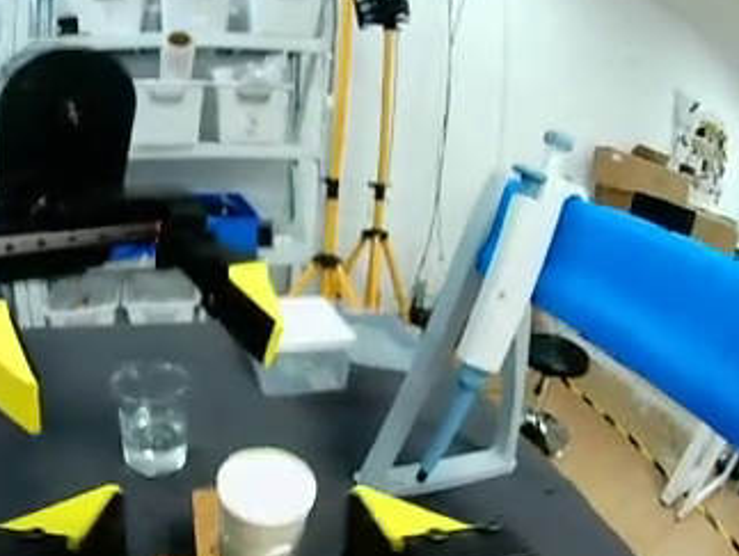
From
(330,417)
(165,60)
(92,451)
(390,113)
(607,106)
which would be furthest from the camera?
(607,106)

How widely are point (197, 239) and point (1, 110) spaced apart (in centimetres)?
10.8

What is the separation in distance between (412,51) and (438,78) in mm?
203

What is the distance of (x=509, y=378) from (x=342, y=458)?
0.170 meters

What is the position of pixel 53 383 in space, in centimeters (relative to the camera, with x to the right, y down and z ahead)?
(-35.6, 11.9, 45.6)

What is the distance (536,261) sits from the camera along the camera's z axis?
26.8 centimetres

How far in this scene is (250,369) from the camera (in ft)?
1.852

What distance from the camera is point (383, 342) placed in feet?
1.996

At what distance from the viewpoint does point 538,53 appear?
8.888ft

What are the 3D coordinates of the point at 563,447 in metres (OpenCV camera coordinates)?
(0.832, 0.648, 1.783)

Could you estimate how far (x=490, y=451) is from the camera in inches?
17.47

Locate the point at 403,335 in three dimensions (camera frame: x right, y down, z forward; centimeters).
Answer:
(4.5, 7.2, 62.4)

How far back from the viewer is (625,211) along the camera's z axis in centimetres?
293.5

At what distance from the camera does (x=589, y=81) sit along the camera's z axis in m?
2.932

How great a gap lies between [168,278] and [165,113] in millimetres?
793

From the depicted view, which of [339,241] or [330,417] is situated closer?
[330,417]

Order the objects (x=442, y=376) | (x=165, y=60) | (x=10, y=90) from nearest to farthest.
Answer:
(x=10, y=90) < (x=442, y=376) < (x=165, y=60)

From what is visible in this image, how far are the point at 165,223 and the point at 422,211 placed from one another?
2504 millimetres

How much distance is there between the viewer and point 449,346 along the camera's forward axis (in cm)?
35.3

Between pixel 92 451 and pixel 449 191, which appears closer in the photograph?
pixel 92 451

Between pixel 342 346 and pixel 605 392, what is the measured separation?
2.251m

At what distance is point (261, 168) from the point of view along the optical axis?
7.448ft

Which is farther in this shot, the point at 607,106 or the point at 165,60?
the point at 607,106
